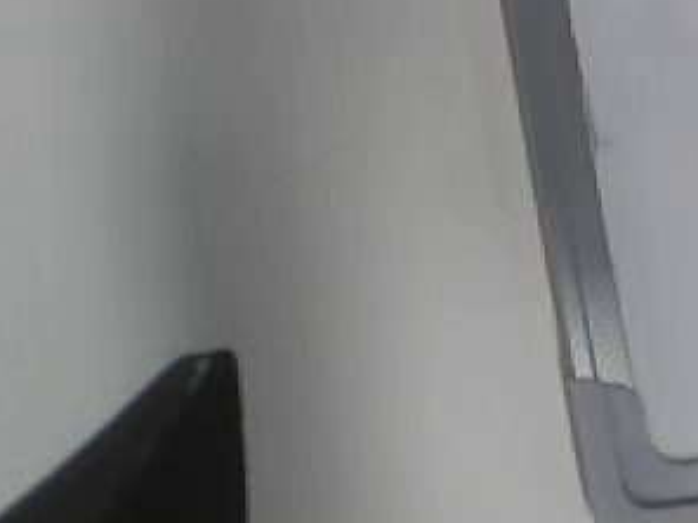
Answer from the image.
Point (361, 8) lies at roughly 35.9 centimetres from the camera.
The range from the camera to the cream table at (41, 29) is 37.7 centimetres.
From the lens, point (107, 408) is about 37.0 centimetres away.
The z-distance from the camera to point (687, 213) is 33.9 centimetres.
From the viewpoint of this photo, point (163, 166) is 36.9 centimetres away.
